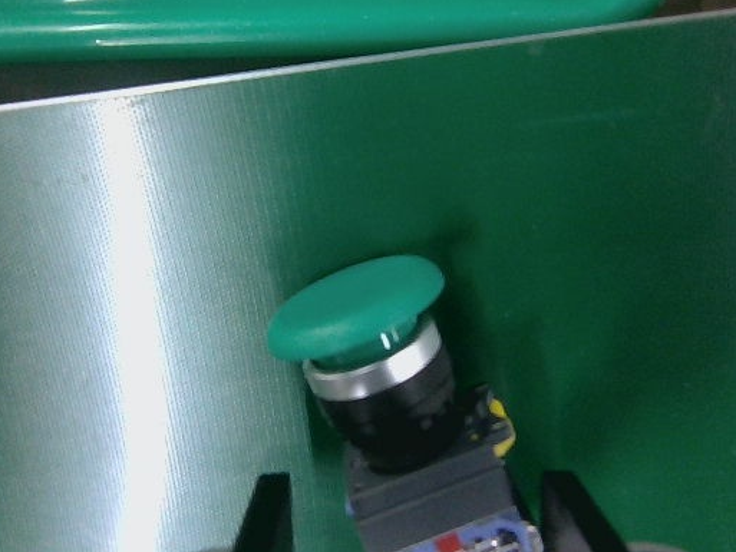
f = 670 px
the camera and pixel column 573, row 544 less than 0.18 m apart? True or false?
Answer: true
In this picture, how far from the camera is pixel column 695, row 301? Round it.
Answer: roughly 15 cm
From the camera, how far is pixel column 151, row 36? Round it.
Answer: roughly 18 cm
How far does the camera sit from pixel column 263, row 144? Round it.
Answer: roughly 14 cm
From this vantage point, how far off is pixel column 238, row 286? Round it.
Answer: roughly 15 cm
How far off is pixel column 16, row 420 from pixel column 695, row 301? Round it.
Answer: roughly 16 cm
